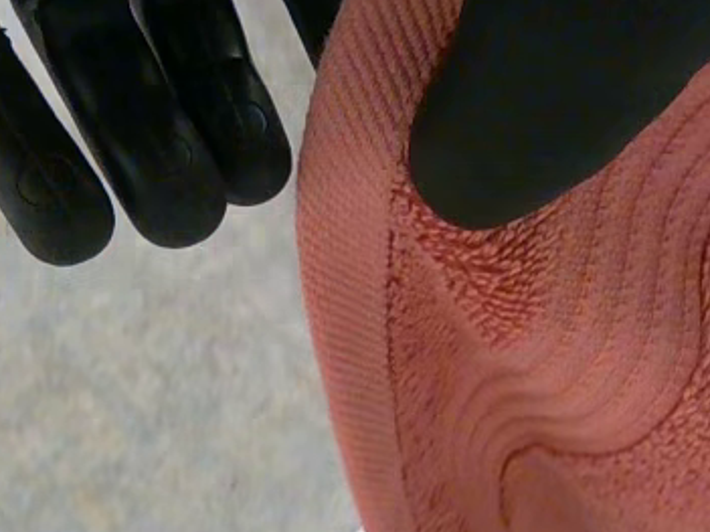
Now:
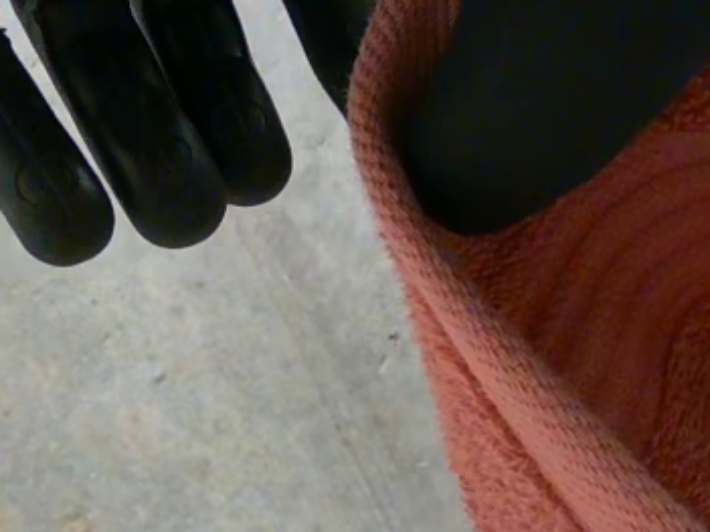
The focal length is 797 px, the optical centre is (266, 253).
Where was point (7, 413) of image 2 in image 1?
out of view
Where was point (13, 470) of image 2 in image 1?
out of view
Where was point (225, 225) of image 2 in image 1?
out of view
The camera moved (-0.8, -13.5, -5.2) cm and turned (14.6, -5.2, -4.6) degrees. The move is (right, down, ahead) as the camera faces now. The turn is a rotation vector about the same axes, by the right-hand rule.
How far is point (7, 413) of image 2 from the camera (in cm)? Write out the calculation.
Same point in image 1: out of view, so can't triangulate
Depth ≈ 67.0 cm
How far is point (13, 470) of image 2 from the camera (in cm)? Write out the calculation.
Same point in image 1: out of view, so can't triangulate
Depth ≈ 66.3 cm
